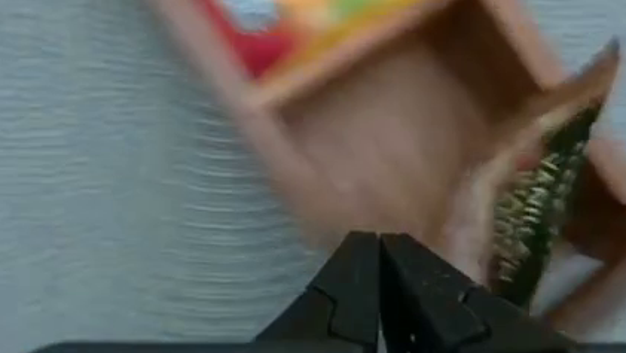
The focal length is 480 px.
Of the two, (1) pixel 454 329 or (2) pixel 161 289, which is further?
(2) pixel 161 289

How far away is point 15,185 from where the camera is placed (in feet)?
0.500

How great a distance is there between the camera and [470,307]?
2.64 inches

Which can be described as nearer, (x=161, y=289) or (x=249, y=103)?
(x=249, y=103)

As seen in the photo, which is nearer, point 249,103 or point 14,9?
point 249,103

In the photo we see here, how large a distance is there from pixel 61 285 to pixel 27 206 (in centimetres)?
2.7

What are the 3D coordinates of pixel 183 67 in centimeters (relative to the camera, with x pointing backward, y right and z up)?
(-16.2, -4.3, 3.7)

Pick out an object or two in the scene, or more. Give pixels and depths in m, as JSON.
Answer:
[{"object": "white-green sachet", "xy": [539, 194], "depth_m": 0.118}]

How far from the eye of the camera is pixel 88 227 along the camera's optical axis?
0.154 metres

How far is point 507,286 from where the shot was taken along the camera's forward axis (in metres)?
0.121

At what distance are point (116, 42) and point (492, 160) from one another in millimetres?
124

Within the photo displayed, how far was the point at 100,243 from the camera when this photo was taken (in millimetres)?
154

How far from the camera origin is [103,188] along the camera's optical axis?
0.511 ft

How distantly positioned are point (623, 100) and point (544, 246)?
10.2 cm

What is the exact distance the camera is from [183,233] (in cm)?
15.8

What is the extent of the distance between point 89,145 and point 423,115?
10.9cm

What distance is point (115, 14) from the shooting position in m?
0.160

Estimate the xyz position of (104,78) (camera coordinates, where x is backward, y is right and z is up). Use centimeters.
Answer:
(-15.8, -6.8, 3.2)
